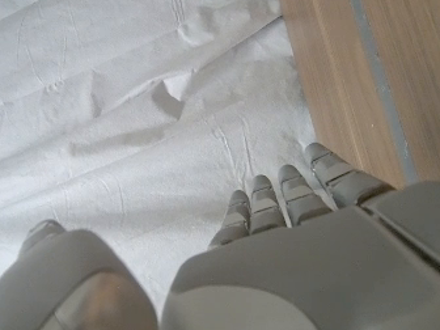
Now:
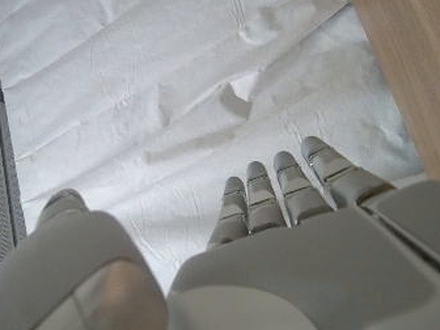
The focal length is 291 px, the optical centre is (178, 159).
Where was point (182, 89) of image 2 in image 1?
[116, 80]
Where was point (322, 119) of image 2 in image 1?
[247, 127]
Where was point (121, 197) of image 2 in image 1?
[42, 188]
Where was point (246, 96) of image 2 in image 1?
[179, 95]
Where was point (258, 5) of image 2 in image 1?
[198, 4]
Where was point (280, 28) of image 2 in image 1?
[217, 31]
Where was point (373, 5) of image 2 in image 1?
[297, 24]
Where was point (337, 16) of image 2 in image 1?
[269, 27]
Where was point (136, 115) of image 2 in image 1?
[66, 102]
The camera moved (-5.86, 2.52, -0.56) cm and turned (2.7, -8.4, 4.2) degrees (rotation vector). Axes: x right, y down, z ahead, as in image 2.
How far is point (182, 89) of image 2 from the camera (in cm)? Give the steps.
Match in image 1: (116, 80)
Lens distortion: small, but non-square pixels can throw off triangulation
Estimated depth: about 64.2 cm
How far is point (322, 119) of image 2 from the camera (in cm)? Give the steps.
Match in image 1: (247, 127)
Lens distortion: small
With the camera's turn undone = (247, 127) rotated by (-2.7, 8.4, -4.2) degrees = (291, 133)
Disparity in x = 291 - 322 = -31 px
Pixels from centre = 291 - 178 = 113 px
Depth = (focal length * move right - pixels from centre * move ahead) / disparity = (291 * (-5.86) - 113 * (-0.56)) / (-31) = (-1705.26 - (-63.28)) / (-31) = -1641.98 / (-31) = 53.0 cm
